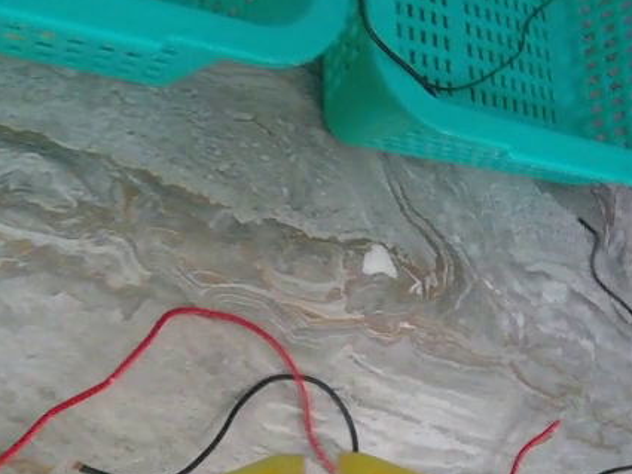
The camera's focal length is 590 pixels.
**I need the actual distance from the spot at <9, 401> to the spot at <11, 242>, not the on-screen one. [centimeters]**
6.4cm

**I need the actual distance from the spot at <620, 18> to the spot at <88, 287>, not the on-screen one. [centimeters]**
37.1cm

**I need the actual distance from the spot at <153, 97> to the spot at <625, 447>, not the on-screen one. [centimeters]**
35.7cm

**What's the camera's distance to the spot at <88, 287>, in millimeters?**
247mm

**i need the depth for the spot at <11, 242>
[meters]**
0.237m

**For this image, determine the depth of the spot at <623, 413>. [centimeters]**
37.8cm

